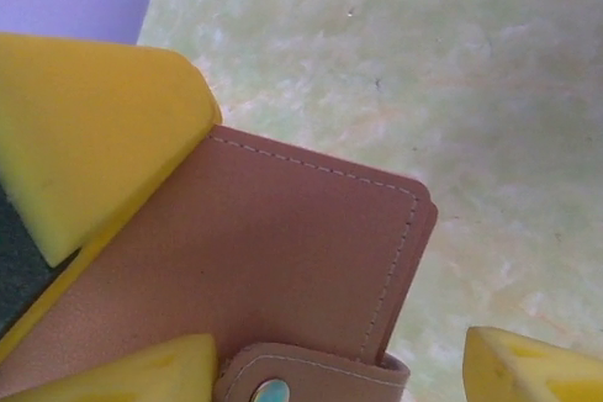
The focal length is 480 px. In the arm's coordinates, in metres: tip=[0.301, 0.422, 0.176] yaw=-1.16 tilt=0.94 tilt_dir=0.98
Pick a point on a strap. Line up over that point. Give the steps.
Strap: at (344, 400)
Spot straight below the gripper: (341, 354)
Gap right in the picture ≈ 0.000 m
Gap up in the picture ≈ -0.009 m
Picture right, in the arm's axes = (cos(yaw), sin(yaw)) = (cos(-1.16), sin(-1.16)) = (0.399, -0.917)
Picture up, in the arm's axes = (-sin(yaw), cos(yaw)) = (0.917, 0.399)
Move = gap right · picture right + gap up · picture up = 0.000 · (0.399, -0.917) + (-0.009) · (0.917, 0.399) = (-0.008, -0.004) m
Goal = tip + move = (0.301, 0.422) + (-0.008, -0.004) = (0.293, 0.418) m
Distance to move = √((-0.008)² + (-0.004)²) = 0.009 m
Lined up to begin with (within 0.02 m)? 0.009 < 0.02, so yes
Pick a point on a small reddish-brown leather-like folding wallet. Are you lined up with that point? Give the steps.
Small reddish-brown leather-like folding wallet: at (275, 248)
Spot straight below the gripper: (341, 354)
Gap right in the picture ≈ -0.004 m
Gap up in the picture ≈ 0.019 m
Picture right, in the arm's axes = (cos(yaw), sin(yaw)) = (cos(-1.16), sin(-1.16)) = (0.399, -0.917)
Picture up, in the arm's axes = (-sin(yaw), cos(yaw)) = (0.917, 0.399)
Move = gap right · picture right + gap up · picture up = -0.004 · (0.399, -0.917) + 0.019 · (0.917, 0.399) = (0.016, 0.011) m
Goal = tip + move = (0.301, 0.422) + (0.016, 0.011) = (0.317, 0.433) m
Distance to move = √(0.016² + 0.011²) = 0.019 m
Lined up (within 0.02 m)? 0.019 < 0.02, so yes
